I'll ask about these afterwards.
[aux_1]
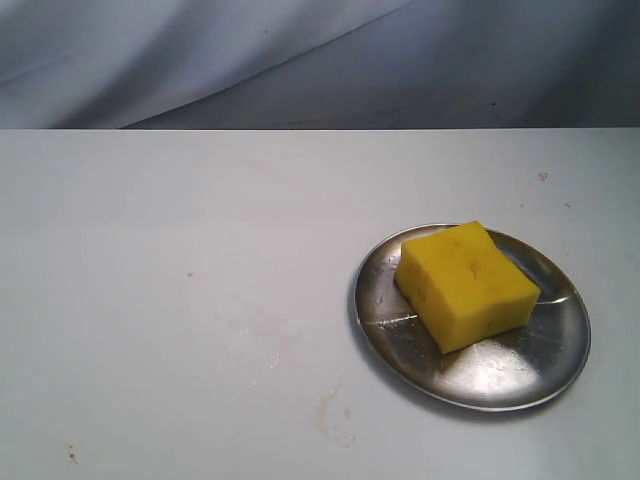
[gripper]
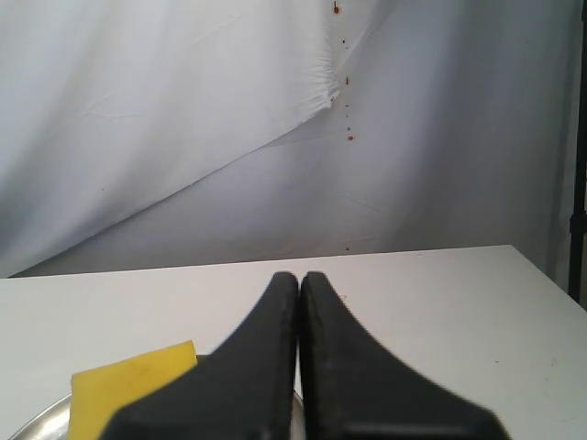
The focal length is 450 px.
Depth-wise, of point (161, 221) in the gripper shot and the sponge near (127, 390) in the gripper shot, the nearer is the sponge near (127, 390) in the gripper shot.
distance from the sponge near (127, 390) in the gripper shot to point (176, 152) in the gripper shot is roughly 52 centimetres
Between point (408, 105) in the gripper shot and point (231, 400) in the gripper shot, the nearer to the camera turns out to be point (231, 400) in the gripper shot.
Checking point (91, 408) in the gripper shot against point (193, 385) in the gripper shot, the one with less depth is point (193, 385) in the gripper shot.
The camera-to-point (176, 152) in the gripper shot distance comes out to 82 centimetres.
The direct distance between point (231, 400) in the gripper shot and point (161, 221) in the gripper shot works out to 85 centimetres.
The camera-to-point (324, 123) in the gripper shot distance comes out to 82 centimetres.
